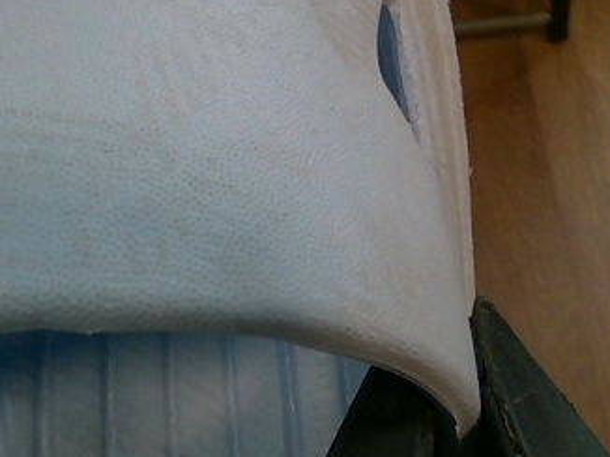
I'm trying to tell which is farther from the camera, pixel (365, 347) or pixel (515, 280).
Pixel (515, 280).
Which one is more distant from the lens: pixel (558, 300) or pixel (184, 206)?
Pixel (558, 300).
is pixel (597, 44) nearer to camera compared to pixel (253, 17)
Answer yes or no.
No.
